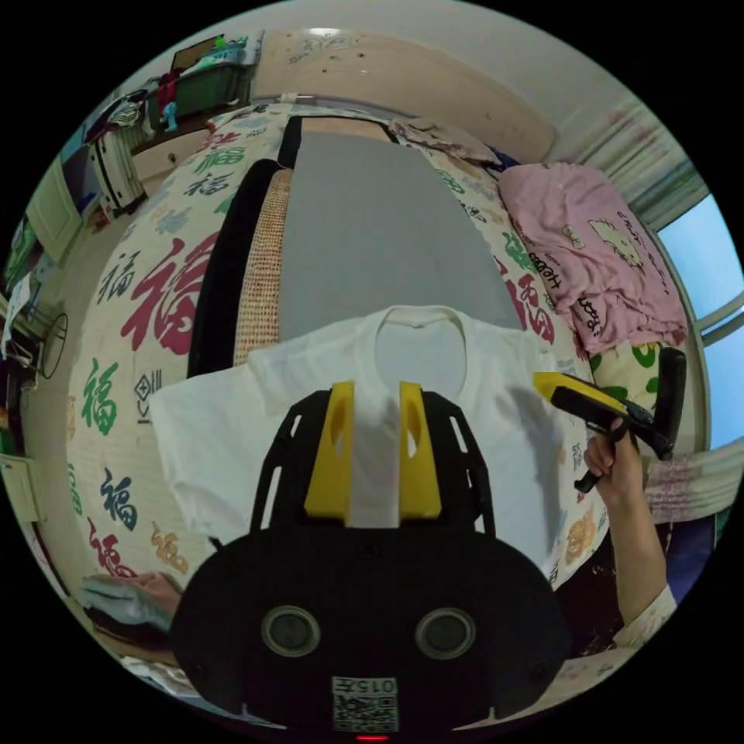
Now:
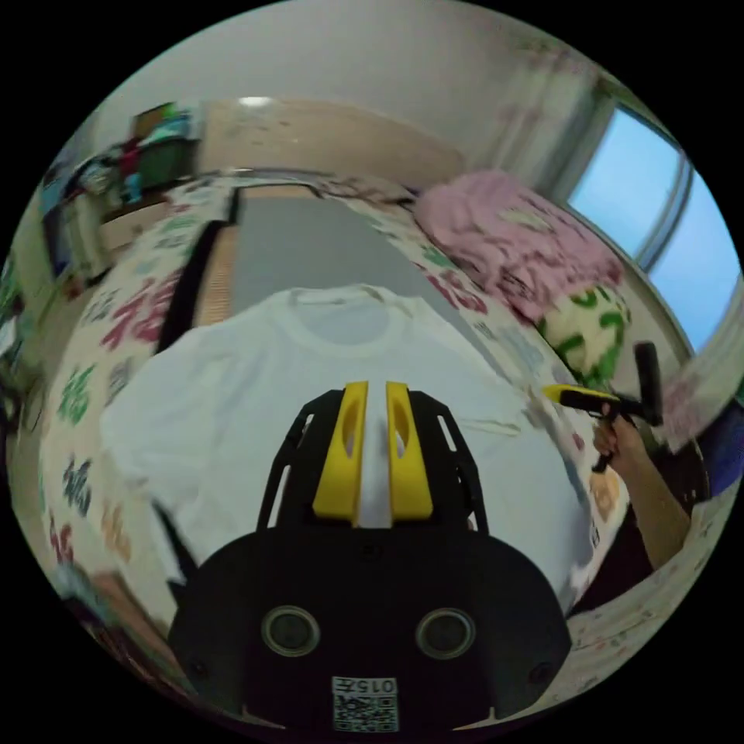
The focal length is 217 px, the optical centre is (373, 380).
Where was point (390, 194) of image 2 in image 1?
[476, 154]
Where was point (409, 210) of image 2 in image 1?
[494, 177]
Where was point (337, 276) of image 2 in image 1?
[412, 272]
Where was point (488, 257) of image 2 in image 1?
[571, 273]
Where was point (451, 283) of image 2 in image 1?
[527, 295]
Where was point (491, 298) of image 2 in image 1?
[559, 319]
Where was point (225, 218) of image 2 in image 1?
[278, 157]
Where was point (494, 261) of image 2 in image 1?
[576, 280]
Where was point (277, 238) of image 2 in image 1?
[342, 197]
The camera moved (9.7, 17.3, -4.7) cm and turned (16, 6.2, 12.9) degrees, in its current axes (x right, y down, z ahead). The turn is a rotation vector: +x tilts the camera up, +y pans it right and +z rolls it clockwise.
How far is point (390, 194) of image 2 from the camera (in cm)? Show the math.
Same point in image 1: (476, 154)
Lens distortion: too large to triangulate
Depth ≈ 133.6 cm
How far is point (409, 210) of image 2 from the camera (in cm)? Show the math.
Same point in image 1: (494, 177)
Lens distortion: too large to triangulate
Depth ≈ 145.4 cm
